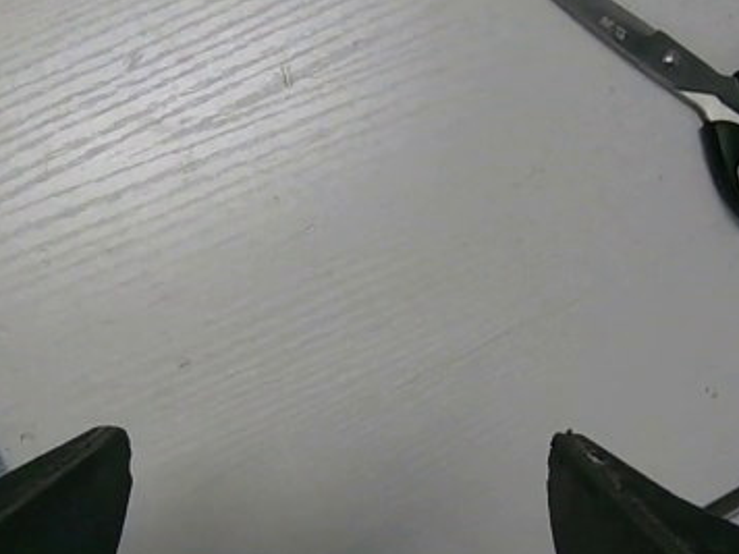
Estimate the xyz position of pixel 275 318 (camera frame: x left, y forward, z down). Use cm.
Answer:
(3.1, 26.9, 1.4)

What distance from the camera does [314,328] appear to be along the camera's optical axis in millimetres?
272

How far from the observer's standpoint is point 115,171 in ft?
0.858

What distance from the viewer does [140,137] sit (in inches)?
10.37

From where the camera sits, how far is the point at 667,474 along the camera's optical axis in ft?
0.969

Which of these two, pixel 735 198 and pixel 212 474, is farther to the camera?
pixel 735 198

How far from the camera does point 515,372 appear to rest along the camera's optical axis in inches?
11.22

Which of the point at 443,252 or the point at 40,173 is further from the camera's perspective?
the point at 443,252

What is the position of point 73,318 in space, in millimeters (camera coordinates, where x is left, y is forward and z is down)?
(94, 257, 13)

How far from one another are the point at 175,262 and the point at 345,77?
3.27 inches

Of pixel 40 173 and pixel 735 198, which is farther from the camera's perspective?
pixel 735 198

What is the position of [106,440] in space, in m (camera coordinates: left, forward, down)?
(0.046, 0.139, 0.028)

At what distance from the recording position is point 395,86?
0.921ft

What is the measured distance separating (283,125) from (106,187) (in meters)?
0.060

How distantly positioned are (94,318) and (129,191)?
4.2cm

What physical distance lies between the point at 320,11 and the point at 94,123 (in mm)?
82

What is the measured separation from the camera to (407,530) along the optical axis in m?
0.275

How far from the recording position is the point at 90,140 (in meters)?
0.260

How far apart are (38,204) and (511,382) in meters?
0.167

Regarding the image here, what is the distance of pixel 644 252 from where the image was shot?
0.297m
